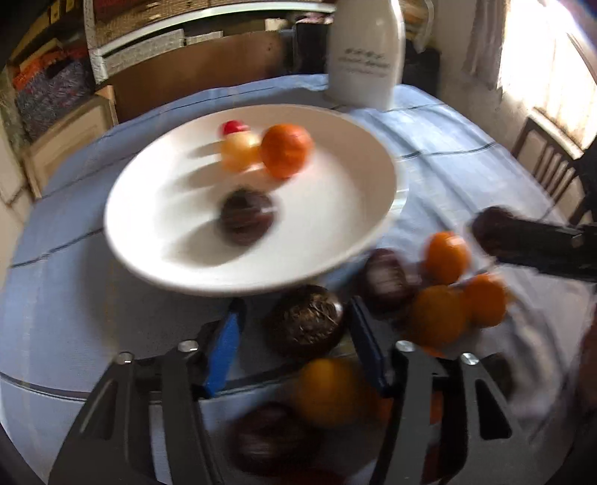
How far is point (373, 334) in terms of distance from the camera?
3.26 inches

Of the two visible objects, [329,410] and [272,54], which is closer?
[329,410]

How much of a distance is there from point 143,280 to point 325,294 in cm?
13.6

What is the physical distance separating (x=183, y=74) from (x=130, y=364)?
113.1 centimetres

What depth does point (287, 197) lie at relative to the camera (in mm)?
188

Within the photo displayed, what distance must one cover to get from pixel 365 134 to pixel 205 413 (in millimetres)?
267

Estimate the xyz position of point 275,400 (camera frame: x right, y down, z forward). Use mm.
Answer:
(-11, 84, 104)

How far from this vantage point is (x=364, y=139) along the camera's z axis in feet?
0.683

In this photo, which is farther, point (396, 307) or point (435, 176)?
point (435, 176)

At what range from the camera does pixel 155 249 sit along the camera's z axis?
0.475 feet

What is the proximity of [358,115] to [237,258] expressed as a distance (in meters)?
0.312

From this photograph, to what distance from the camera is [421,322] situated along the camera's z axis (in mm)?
106

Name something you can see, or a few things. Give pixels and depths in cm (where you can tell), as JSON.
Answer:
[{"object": "wooden chair", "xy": [548, 163]}, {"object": "brown water chestnut", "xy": [304, 322]}, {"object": "white plate", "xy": [157, 253], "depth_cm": 14.1}, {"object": "yellowish fruit", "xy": [238, 151], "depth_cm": 19.3}, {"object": "tall white bottle", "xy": [366, 56], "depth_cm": 26.4}]

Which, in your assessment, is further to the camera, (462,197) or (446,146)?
(446,146)

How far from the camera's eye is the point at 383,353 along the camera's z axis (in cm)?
7.1

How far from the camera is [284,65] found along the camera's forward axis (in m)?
0.863

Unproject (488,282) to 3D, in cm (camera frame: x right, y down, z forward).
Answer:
(12.9, 2.5, 11.1)

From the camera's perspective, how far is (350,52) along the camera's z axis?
26.9 centimetres
